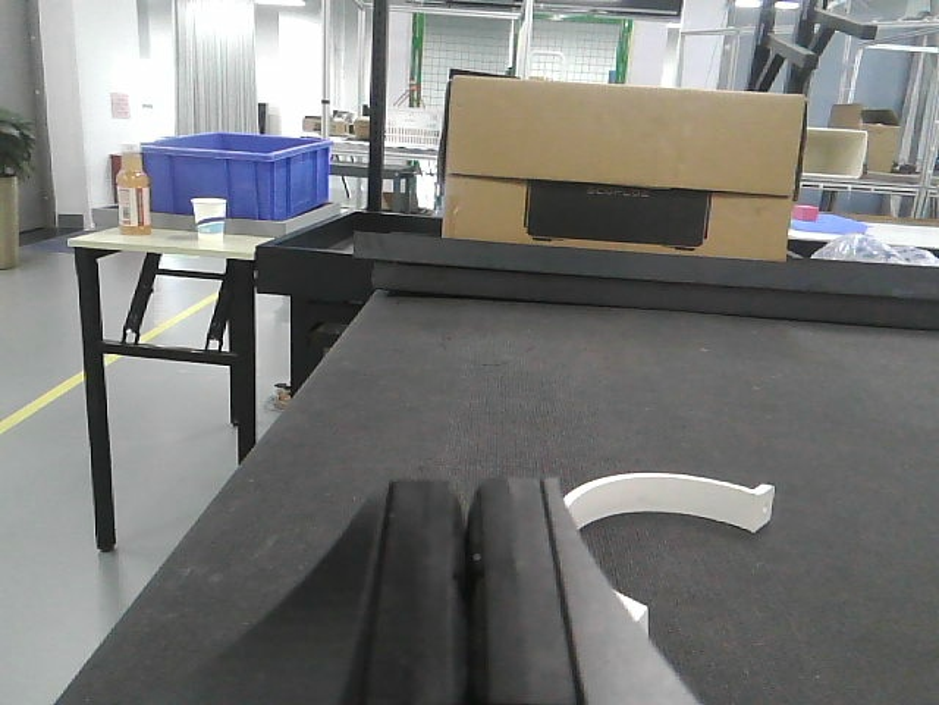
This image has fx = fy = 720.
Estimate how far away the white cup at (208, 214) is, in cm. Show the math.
Physical size ≈ 8.6 cm
Opposite edges: (208, 199), (208, 241)
Size in pixels = 241 − 199 = 42 px
Depth = focal length × physical size / size in pixels = 720 × 8.6 / 42 = 147.4 cm
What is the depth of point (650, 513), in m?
0.466
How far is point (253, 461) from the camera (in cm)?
52.0
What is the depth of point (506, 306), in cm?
95.8
